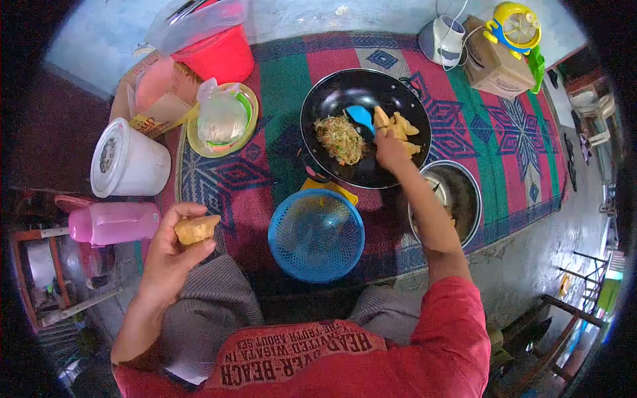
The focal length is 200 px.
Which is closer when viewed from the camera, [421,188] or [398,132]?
[421,188]

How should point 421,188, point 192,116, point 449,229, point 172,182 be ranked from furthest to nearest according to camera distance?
point 172,182
point 192,116
point 421,188
point 449,229

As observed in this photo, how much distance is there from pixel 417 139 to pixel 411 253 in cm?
34.2

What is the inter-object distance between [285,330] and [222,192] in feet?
1.51

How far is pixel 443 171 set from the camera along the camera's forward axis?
0.53 meters

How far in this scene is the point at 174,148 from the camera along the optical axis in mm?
560

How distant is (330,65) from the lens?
0.58 metres

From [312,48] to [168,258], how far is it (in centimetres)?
76.1

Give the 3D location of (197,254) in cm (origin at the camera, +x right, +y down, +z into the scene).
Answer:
(-12.5, 5.0, 17.3)

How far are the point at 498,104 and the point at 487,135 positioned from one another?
8.80 inches

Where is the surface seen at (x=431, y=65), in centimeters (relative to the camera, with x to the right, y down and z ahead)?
(42.8, -54.5, 57.0)

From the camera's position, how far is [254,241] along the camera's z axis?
1.888 feet

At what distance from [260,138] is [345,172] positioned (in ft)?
0.89

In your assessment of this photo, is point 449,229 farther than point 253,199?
No

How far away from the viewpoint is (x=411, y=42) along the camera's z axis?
57.3 cm

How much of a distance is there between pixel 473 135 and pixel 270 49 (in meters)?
0.81

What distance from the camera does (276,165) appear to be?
22.42 inches

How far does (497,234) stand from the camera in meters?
0.56

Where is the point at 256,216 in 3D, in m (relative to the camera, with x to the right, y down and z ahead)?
(-0.188, 0.032, 0.571)

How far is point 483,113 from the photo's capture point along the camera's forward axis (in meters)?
0.57

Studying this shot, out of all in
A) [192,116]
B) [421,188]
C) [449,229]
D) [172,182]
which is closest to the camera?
[449,229]

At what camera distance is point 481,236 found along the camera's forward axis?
22.44 inches
